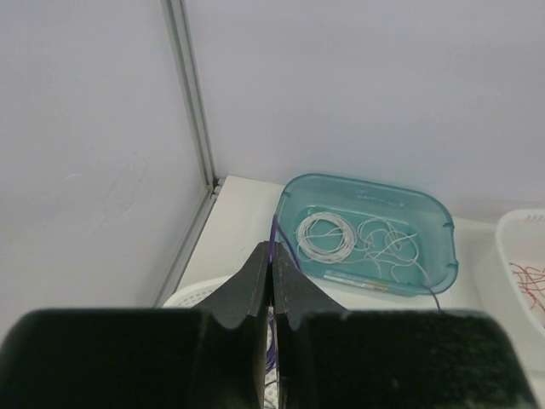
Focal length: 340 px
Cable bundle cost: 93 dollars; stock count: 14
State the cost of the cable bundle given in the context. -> 93 dollars
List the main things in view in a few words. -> bins, wires, metal frame, black gripper, white walls
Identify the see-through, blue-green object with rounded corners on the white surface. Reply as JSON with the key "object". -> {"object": "plastic bin"}
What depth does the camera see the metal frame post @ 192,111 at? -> That's 72.0 cm.
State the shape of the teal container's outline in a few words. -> rectangle with rounded corners
